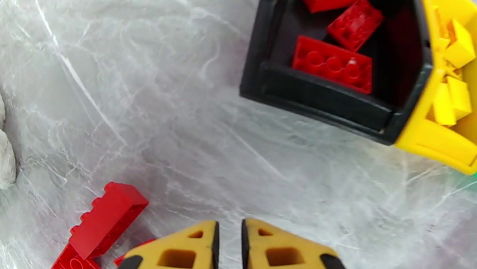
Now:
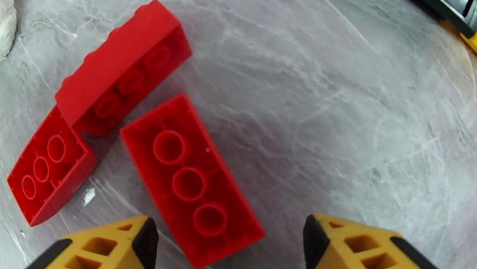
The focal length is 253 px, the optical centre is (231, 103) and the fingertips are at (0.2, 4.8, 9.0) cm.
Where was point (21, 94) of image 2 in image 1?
[36, 217]
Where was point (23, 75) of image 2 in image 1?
[32, 202]
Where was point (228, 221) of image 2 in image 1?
out of view
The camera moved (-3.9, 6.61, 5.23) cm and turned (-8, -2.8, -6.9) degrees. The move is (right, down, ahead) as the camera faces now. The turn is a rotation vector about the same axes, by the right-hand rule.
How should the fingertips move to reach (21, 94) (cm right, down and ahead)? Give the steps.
Match in image 1: (36, 217)
Lens distortion: too large to triangulate
Depth ~ 12.5 cm
Right of the camera ~ -14.4 cm
Down from the camera ~ -0.6 cm
Offset = (right, down, depth) - fingertips = (-14.4, -0.6, 12.5) - (0.2, 4.8, 9.0) = (-14.6, -5.4, 3.5) cm
Between the fingers? no
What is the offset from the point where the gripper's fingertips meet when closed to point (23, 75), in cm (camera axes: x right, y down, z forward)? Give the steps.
Match in image 1: (32, 202)
Lens distortion: too large to triangulate
Depth ~ 12.8 cm
Right of the camera ~ -14.7 cm
Down from the camera ~ -2.0 cm
Offset = (right, down, depth) - fingertips = (-14.7, -2.0, 12.8) - (0.2, 4.8, 9.0) = (-14.9, -6.8, 3.8) cm
Between the fingers? no
